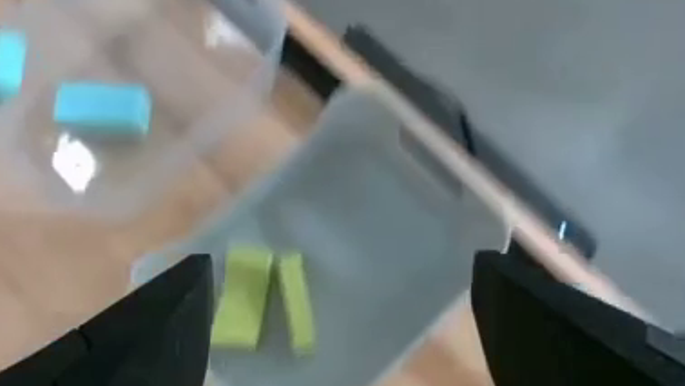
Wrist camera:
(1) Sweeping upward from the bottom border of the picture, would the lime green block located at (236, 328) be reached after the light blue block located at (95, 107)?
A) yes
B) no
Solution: B) no
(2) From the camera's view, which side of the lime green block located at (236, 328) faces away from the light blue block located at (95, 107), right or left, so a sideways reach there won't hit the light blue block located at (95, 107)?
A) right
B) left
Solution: A) right
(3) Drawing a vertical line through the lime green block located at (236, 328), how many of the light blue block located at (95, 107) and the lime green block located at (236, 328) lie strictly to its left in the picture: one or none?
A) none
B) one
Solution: B) one
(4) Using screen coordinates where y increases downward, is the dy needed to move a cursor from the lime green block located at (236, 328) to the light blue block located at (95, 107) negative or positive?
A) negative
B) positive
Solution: A) negative
